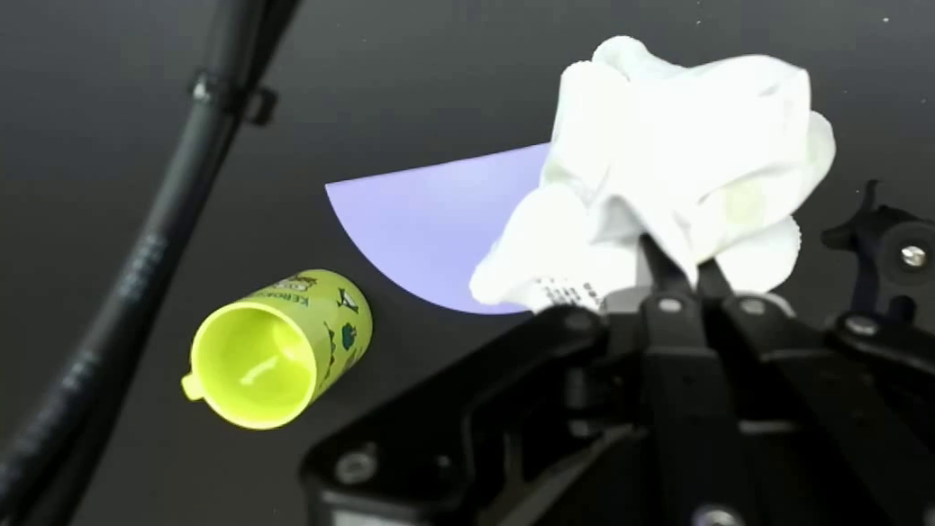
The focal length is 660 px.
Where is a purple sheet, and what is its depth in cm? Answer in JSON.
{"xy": [422, 216], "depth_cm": 49.3}
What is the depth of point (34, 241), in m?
0.538
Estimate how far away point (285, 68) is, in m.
0.490
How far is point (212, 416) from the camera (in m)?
0.542
